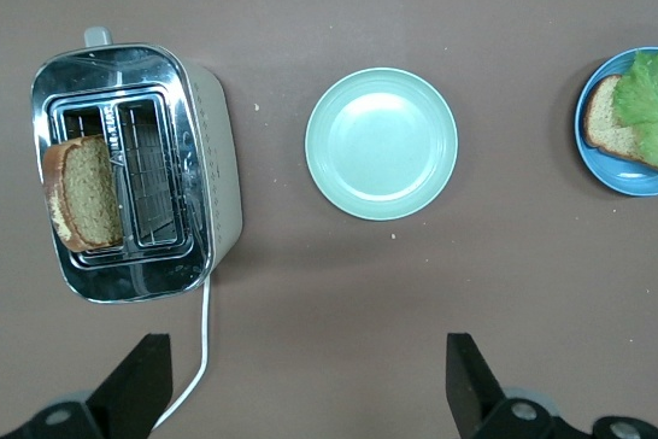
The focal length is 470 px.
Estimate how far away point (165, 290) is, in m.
0.45
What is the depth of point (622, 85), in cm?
60.8
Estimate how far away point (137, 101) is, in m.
0.44
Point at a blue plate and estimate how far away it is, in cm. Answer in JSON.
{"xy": [632, 179], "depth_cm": 63.2}
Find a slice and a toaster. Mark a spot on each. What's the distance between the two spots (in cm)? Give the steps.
Slice: pixel (83, 204), depth: about 42.0 cm
Toaster: pixel (156, 106), depth: about 43.6 cm
Difference in the image plane: about 10.8 cm
Depth difference = 43.6 - 42.0 = 1.6 cm
Distance = sqrt(difference in the image plane^2 + depth difference^2) = sqrt(10.8^2 + 1.6^2) = 10.9 cm
